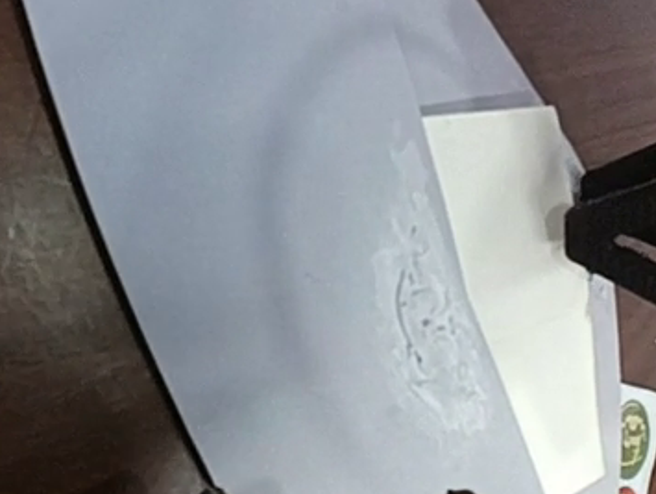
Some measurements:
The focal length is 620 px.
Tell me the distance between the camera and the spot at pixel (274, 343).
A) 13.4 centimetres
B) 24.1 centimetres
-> A) 13.4 centimetres
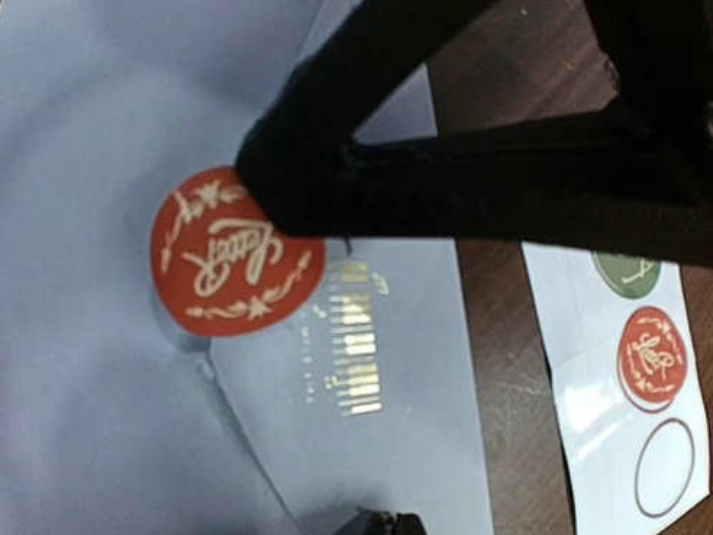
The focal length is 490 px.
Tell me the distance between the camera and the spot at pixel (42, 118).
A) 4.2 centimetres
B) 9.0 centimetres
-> B) 9.0 centimetres
